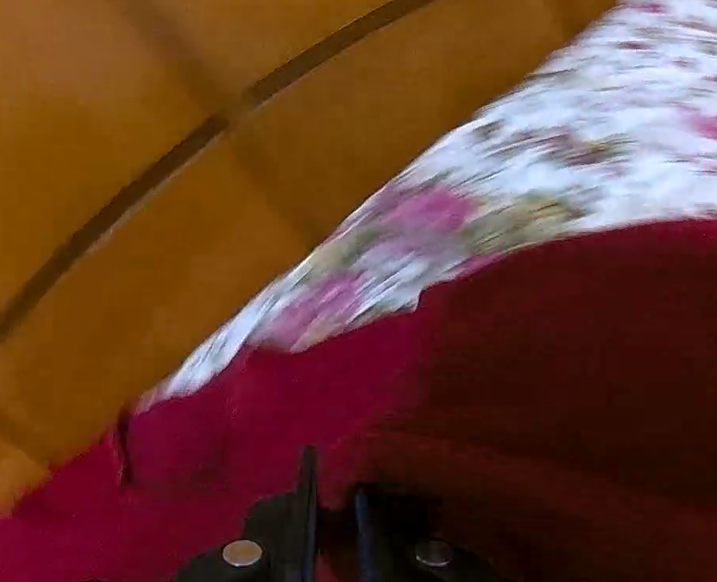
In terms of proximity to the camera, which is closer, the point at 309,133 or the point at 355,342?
the point at 355,342

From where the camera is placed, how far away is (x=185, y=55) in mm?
352

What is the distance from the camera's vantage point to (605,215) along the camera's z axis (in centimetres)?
30.0

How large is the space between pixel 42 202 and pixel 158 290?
14.0 centimetres

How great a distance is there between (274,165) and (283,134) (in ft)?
0.096

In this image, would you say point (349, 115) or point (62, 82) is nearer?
point (62, 82)

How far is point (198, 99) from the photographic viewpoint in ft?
1.224

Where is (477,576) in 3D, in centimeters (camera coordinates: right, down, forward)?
(1.9, 4.3, 6.3)

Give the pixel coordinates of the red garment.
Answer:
(605, 382)

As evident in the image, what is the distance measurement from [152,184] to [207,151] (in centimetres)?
5.6

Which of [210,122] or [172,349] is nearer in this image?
[210,122]

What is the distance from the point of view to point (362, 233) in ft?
1.360

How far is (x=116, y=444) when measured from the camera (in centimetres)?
35.3

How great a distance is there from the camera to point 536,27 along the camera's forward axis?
46.4 centimetres

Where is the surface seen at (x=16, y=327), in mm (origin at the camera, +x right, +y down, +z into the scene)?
(-325, 26, 377)

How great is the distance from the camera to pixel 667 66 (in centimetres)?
37.9

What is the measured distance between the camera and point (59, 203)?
14.03 inches

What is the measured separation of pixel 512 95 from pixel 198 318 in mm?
397
